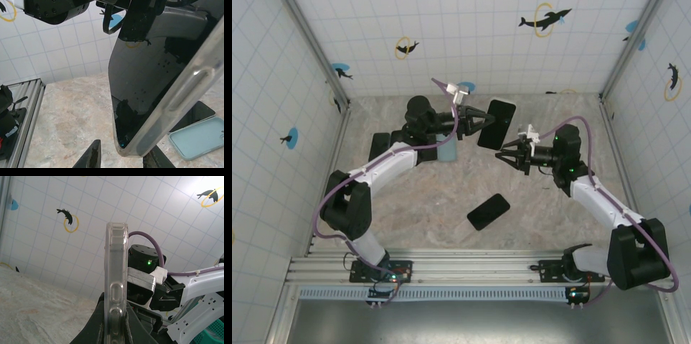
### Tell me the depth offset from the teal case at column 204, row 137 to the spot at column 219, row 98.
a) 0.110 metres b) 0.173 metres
a

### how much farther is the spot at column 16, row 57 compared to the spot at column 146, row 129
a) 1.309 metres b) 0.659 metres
b

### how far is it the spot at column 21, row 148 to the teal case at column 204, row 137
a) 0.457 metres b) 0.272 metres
a

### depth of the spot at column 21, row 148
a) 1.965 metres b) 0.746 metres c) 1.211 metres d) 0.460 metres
d

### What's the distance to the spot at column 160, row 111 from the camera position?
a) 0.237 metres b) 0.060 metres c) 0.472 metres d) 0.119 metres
b

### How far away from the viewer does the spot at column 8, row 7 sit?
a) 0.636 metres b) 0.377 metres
a

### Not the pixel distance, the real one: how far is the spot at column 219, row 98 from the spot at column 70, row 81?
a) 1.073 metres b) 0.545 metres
b

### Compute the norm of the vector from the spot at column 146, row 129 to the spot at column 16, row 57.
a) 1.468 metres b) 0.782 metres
b

